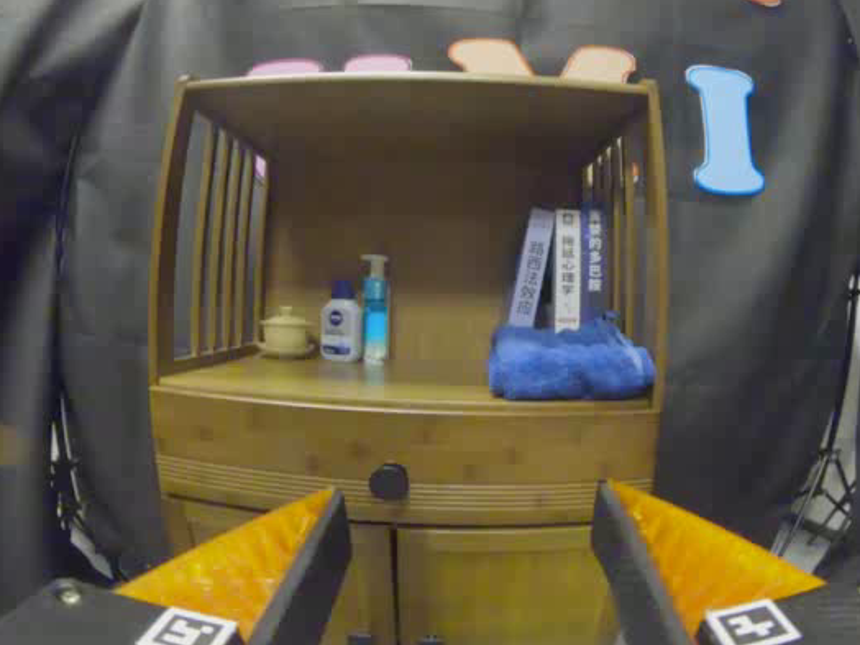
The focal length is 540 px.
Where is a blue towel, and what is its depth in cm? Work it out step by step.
Location: (583, 363)
Edge pixels: (487, 361), (648, 356)
Apparent size = sqrt((648 - 487)^2 + (361 - 356)^2) = 161 px
True size ≈ 16.4 cm
Depth = focal length * true size / apparent size = 540 * 16.4 / 161 = 55.0 cm
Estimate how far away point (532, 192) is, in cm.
90.0
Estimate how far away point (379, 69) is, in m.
0.867
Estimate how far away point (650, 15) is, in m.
0.931
